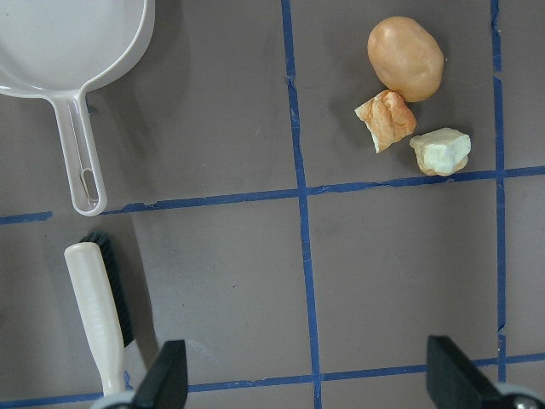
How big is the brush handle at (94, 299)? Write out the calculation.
True size ≈ 17.6 cm
Edges: (79, 242), (120, 391)
Size in pixels = √((120 - 79)² + (391 - 242)²) = 155 px
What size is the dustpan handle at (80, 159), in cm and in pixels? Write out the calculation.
True size ≈ 12.7 cm
Edges: (67, 95), (92, 215)
Size in pixels = √((92 - 67)² + (215 - 95)²) = 123 px
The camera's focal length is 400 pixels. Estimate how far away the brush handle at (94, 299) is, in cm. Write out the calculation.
Depth = focal length × true size / size in pixels = 400 × 17.6 / 155 = 45.4 cm
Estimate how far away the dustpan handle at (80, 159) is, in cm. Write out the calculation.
Depth = focal length × true size / size in pixels = 400 × 12.7 / 123 = 41.3 cm
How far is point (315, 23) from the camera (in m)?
0.45
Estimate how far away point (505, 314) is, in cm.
50.4
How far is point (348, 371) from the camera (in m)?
0.52
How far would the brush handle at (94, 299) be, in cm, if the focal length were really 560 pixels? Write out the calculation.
Depth = focal length × true size / size in pixels = 560 × 17.6 / 155 = 63.6 cm
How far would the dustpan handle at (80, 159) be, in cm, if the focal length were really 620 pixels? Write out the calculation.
Depth = focal length × true size / size in pixels = 620 × 12.7 / 123 = 64.0 cm
